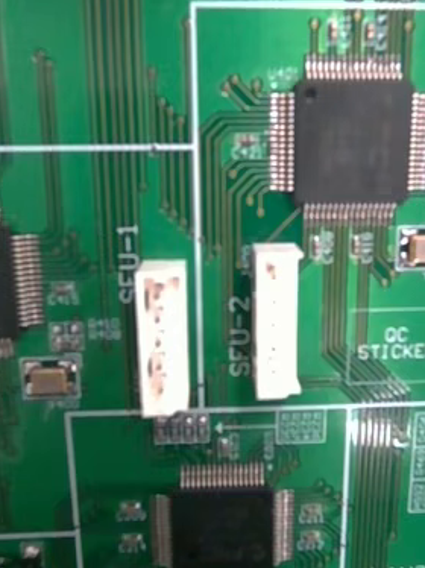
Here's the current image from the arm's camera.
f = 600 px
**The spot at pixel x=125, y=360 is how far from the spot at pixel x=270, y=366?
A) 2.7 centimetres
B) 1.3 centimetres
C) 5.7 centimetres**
B

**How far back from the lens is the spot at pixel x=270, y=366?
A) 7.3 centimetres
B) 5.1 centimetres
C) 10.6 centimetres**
B

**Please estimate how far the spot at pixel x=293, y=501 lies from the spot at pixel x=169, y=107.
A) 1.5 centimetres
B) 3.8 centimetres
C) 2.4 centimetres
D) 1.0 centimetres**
B

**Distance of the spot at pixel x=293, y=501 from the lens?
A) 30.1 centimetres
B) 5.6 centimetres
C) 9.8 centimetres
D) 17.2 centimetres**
B

